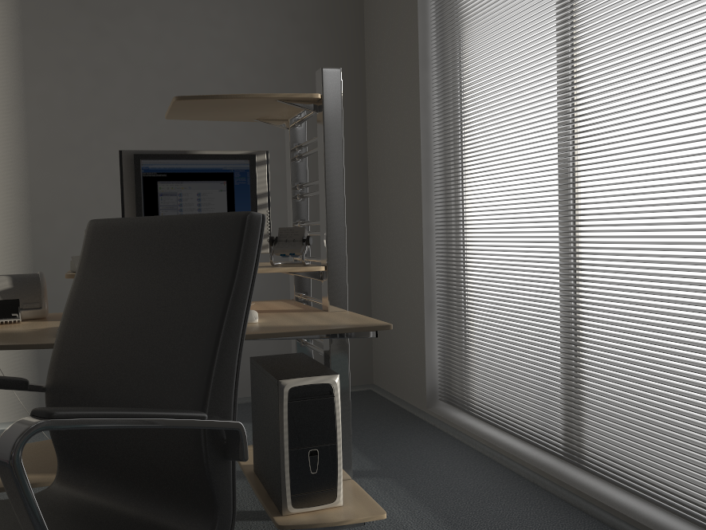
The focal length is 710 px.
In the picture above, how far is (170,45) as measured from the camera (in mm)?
4037

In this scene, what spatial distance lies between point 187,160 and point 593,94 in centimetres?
145

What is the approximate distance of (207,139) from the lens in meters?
4.12

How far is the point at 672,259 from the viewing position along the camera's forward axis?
231cm

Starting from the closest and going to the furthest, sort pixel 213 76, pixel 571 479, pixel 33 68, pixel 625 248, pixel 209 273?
pixel 209 273 < pixel 625 248 < pixel 571 479 < pixel 33 68 < pixel 213 76

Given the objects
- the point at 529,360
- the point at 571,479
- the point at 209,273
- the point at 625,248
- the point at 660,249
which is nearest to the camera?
the point at 209,273

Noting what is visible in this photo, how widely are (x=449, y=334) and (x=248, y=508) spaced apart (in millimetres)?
1444

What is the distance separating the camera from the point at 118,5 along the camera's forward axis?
155 inches

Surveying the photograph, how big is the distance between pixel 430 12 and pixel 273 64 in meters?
1.04

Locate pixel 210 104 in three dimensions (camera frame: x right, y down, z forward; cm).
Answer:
(-49, -56, 245)

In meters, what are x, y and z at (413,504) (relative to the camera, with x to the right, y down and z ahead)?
(0.22, 0.88, 2.58)

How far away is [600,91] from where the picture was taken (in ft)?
8.58

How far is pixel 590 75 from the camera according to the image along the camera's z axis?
2.53 metres

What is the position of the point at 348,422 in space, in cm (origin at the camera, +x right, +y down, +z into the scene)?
(-2, 55, 247)

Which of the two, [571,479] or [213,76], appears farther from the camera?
[213,76]

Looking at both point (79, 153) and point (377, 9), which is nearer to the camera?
point (79, 153)

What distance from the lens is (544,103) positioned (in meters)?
2.95

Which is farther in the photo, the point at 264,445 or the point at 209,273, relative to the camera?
the point at 264,445

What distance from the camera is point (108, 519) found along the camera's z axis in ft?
4.24

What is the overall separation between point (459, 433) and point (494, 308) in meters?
0.66

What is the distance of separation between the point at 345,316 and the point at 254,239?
3.44ft

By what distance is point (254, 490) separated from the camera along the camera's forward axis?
2412 millimetres

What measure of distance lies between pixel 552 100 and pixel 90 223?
204 centimetres
